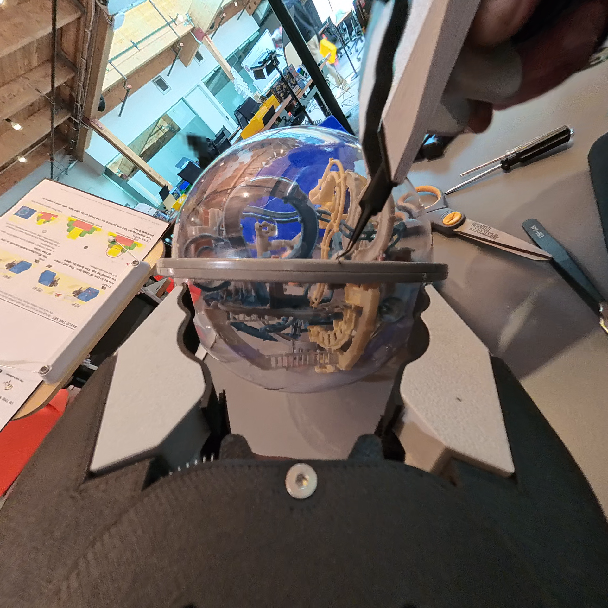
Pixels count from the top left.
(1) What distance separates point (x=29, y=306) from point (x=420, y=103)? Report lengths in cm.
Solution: about 56.5 cm
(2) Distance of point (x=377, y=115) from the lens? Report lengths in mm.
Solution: about 119 mm
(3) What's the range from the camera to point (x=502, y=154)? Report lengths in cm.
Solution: about 28.4 cm
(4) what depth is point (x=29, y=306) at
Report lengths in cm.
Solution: about 39.8 cm
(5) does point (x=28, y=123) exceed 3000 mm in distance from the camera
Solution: yes
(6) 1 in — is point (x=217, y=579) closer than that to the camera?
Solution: no
